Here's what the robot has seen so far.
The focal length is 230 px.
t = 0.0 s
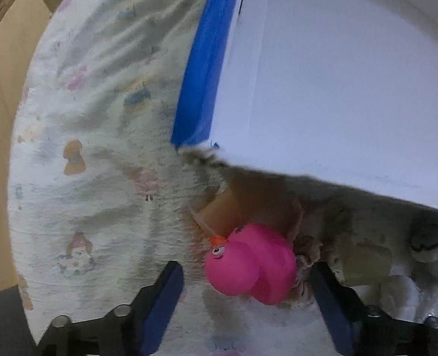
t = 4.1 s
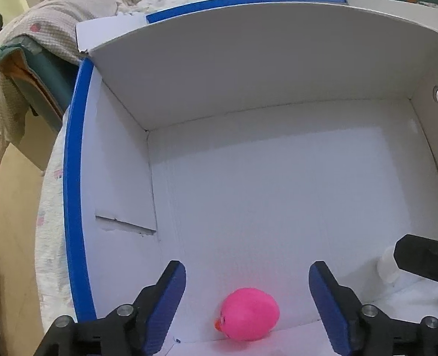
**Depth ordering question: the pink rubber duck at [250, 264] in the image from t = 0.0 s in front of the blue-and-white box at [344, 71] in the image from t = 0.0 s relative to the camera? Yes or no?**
yes

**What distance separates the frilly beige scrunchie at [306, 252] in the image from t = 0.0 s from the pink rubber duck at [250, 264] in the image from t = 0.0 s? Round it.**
0.05 m

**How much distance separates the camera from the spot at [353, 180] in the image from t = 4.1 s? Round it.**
0.20 m

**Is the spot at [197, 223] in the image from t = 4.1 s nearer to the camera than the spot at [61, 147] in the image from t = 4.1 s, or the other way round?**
the spot at [197, 223] in the image from t = 4.1 s

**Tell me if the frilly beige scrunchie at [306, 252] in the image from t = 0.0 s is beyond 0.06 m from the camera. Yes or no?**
yes

